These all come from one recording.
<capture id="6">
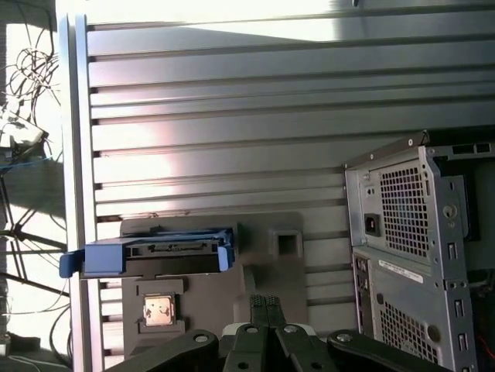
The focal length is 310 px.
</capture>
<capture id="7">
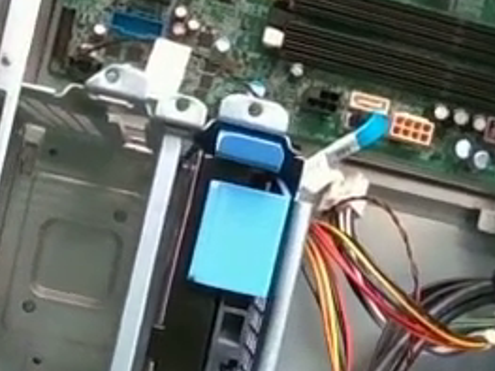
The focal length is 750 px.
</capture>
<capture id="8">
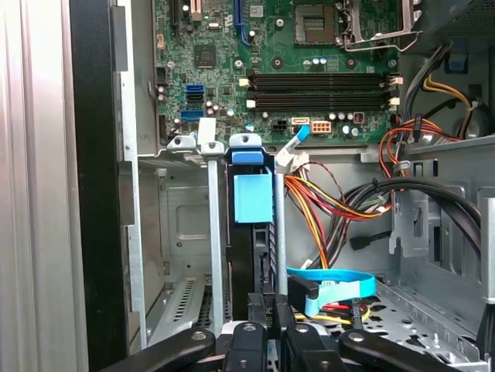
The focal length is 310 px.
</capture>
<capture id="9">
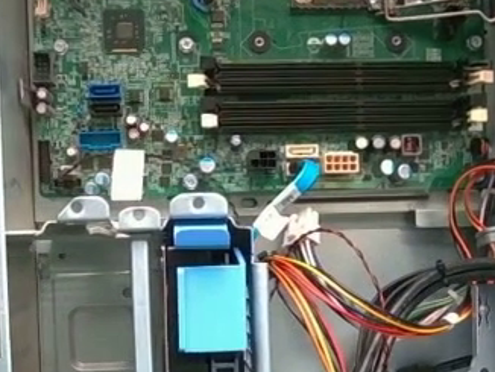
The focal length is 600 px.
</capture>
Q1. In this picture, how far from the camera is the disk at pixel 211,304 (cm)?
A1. 17.9 cm.

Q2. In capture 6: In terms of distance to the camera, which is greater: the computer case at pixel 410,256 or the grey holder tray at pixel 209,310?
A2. The grey holder tray.

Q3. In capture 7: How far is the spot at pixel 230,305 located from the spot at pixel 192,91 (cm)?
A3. 15.4 cm.

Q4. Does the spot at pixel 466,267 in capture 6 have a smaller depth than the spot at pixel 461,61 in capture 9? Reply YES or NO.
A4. YES.

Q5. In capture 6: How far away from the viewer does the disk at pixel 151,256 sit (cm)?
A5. 21.7 cm.

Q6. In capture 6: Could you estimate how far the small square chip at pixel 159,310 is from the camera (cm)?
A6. 34.7 cm.

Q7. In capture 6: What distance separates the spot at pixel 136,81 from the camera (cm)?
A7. 37.8 cm.

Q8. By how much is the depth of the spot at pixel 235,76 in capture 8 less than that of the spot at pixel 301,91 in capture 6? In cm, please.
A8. 8.1 cm.

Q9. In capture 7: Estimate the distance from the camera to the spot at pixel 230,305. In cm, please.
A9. 19.1 cm.

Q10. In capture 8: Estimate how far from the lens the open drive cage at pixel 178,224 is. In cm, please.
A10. 31.9 cm.

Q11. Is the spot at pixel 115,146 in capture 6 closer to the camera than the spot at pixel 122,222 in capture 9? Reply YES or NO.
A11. NO.

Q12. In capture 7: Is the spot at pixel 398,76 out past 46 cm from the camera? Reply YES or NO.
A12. NO.

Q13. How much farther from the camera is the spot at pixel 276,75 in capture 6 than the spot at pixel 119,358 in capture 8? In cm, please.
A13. 23.5 cm.

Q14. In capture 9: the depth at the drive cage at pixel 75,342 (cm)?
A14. 32.0 cm.

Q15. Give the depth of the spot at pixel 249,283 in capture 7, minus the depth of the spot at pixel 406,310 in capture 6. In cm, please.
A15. -6.5 cm.

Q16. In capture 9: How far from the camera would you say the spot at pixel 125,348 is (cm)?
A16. 32.3 cm.

